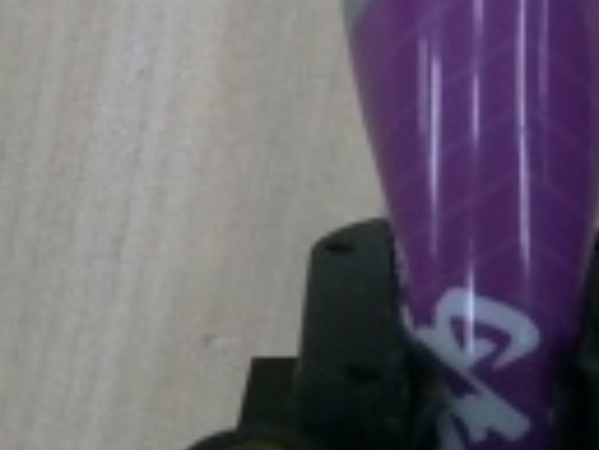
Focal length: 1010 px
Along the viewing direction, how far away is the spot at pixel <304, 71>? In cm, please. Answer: The spot at pixel <304, 71> sits about 10.8 cm away.
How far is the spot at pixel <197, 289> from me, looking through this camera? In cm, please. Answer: Its depth is about 11.4 cm.
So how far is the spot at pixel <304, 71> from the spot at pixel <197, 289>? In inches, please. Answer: I get 1.1 in.
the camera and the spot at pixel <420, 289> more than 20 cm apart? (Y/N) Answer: N
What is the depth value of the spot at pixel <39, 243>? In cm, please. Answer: That's 11.5 cm.
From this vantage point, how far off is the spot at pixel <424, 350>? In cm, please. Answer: 7.5 cm from the camera.
